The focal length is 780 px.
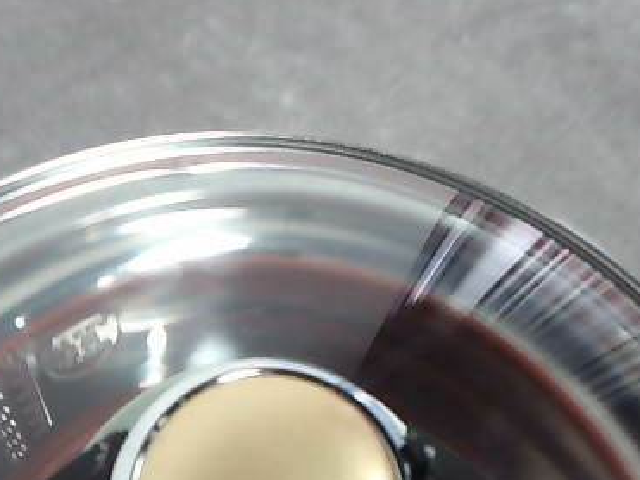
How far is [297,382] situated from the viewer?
0.370 ft

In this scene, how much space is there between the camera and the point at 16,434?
6.88 inches

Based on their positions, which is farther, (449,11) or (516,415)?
(449,11)

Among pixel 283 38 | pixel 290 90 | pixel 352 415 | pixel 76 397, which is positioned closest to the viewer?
pixel 352 415

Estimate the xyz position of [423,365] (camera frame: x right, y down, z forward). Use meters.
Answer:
(0.025, 0.031, 0.191)

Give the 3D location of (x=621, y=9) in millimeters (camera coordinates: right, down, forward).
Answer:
(209, -159, 579)

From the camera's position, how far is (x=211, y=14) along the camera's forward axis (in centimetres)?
53.9

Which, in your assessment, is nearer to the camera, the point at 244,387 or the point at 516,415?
the point at 244,387

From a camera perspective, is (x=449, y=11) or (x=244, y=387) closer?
(x=244, y=387)

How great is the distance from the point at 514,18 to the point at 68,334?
461mm

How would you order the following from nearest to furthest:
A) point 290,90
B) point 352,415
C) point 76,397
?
point 352,415 → point 76,397 → point 290,90

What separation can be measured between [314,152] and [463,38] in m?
0.371

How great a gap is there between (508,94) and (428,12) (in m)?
0.091

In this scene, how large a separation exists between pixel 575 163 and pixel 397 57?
0.133 meters

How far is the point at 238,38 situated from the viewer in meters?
0.526

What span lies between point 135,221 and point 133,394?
42 mm

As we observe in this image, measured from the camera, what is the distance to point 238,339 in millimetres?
191

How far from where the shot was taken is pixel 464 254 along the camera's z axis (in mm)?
193

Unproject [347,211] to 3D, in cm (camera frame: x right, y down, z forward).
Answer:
(0.7, -0.7, 19.7)

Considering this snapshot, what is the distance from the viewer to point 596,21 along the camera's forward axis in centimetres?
56.8

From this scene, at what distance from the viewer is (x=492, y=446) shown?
186mm

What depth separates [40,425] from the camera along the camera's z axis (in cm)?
17.7

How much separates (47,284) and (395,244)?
8.4 cm
